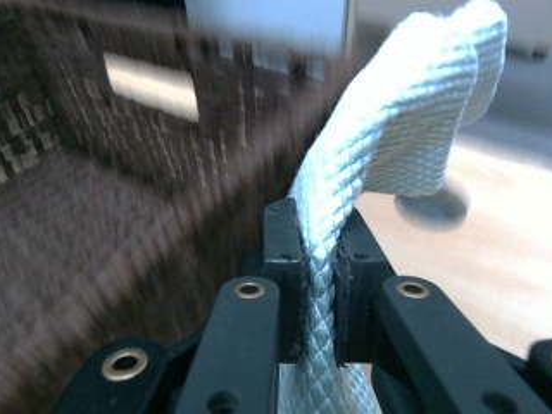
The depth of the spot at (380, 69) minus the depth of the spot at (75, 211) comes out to -168mm.
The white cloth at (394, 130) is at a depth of 94mm.
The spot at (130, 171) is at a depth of 286mm.
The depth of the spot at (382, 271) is 77mm.
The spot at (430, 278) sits 218mm from the camera.
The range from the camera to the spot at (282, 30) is 1466mm.
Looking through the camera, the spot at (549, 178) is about 277mm away.
